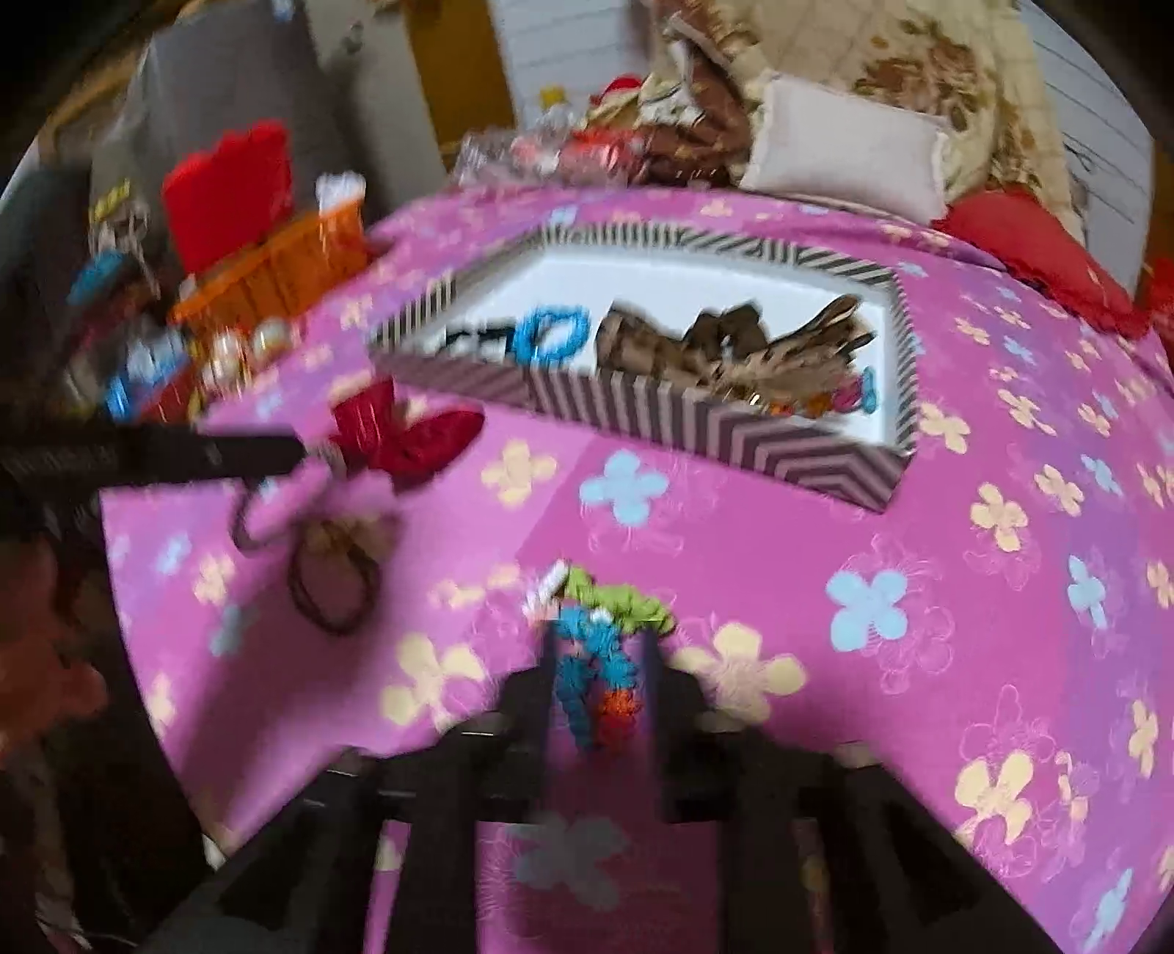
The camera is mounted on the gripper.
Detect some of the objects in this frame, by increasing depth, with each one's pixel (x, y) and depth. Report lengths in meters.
1. green scrunchie: [633, 611], 0.152 m
2. blue scrunchie: [869, 398], 0.198 m
3. brown bow scrunchie: [729, 354], 0.225 m
4. blue scrunchie: [526, 349], 0.261 m
5. black hair tie: [504, 332], 0.287 m
6. orange plastic basket: [307, 257], 0.443 m

